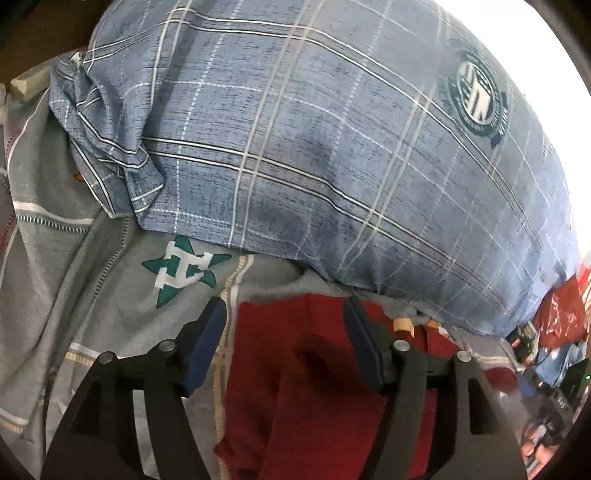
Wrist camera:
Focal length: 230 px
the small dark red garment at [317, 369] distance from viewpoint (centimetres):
16.9
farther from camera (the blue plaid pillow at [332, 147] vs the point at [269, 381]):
blue plaid pillow at [332, 147]
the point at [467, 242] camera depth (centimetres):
25.7
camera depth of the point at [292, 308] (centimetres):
21.7
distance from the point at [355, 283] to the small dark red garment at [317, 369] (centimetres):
15.5
